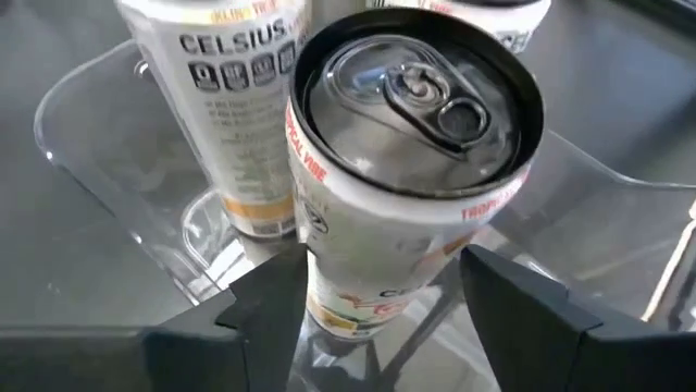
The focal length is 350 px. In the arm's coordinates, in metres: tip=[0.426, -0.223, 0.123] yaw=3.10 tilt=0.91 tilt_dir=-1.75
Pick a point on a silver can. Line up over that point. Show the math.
Silver can: at (413, 142)
Going straight down, the gripper lands at: (383, 260)
Error right in the picture ≈ -0.005 m, ignoring height (the point only appears right of the landing spot because of the viewpoint)
Error up in the picture ≈ 0.007 m
Picture right, in the arm's axes = (cos(yaw), sin(yaw)) = (cos(3.10), sin(3.10)) = (-0.999, 0.042)
Picture up, in the arm's axes = (-sin(yaw), cos(yaw)) = (-0.042, -0.999)
Move = error right × picture right + error up × picture up = -0.005 × (-0.999, 0.042) + 0.007 × (-0.042, -0.999) = (0.005, -0.007) m
Target = tip + move = (0.426, -0.223) + (0.005, -0.007) = (0.431, -0.230) m
Distance to move = √(0.005² + (-0.007)²) = 0.009 m
Lined up before moving (within 0.02 m)? 0.009 < 0.02, so yes
